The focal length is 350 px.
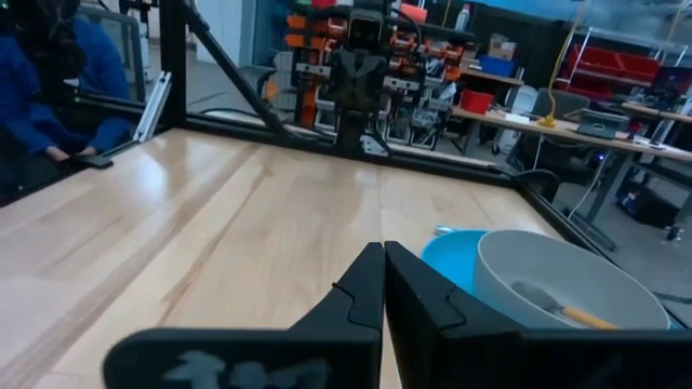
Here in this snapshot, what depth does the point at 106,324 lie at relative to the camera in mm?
260

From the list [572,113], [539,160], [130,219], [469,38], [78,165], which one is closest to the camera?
[130,219]

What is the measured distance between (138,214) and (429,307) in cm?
42.1

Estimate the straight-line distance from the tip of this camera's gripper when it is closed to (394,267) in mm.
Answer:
24

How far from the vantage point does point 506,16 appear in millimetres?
3982

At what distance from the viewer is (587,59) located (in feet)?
12.092

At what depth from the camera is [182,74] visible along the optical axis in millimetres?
664

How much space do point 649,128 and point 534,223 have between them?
155.02 inches

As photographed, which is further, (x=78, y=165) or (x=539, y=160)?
(x=539, y=160)

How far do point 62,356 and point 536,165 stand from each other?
9.608ft

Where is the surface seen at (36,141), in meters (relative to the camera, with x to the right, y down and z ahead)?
(-1.088, -0.196, 1.210)

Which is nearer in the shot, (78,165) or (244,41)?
(78,165)

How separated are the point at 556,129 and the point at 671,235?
167.4 centimetres

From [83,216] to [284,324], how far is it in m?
0.267

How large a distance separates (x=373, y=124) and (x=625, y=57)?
4.189m

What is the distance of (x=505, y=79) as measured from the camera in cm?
378.0

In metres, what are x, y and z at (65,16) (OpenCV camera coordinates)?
(-0.470, -0.301, 0.578)

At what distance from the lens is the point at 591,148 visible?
280.6cm

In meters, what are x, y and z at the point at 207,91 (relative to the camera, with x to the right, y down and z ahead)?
(-1.341, -1.014, 3.333)

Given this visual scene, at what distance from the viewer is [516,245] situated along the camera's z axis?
390 mm

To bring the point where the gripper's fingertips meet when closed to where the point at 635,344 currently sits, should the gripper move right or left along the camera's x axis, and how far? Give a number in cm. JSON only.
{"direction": "right", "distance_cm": 1.8}

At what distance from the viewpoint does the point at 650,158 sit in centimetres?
341.9

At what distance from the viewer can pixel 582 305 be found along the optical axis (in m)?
0.363

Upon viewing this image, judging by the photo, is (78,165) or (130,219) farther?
(78,165)

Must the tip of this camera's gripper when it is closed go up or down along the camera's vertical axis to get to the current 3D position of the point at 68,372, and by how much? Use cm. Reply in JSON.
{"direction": "down", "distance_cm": 9.4}

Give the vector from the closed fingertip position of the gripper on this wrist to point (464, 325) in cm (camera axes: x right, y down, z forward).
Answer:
(0.9, 0.3, -5.2)

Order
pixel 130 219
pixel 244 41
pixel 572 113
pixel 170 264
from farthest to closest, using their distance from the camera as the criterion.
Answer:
1. pixel 244 41
2. pixel 572 113
3. pixel 130 219
4. pixel 170 264
